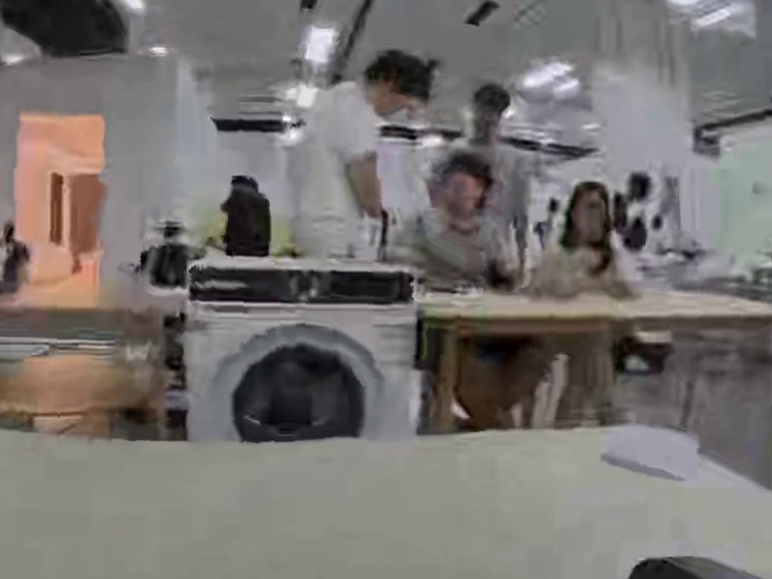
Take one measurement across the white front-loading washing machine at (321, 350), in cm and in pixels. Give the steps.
True span ≈ 58.4 cm
Edge pixels: (184, 350), (415, 350)
Apparent span = 415 − 184 = 231 px
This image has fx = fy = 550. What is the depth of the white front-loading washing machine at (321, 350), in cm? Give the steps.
Distance = focal length × true span / apparent span = 550 × 58.4 / 231 = 139.0 cm
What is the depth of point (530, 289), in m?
1.83
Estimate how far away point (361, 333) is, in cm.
137.5
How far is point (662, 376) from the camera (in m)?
3.66
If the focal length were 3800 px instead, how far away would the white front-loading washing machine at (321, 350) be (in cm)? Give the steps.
Distance = focal length × true span / apparent span = 3800 × 58.4 / 231 = 960.7 cm
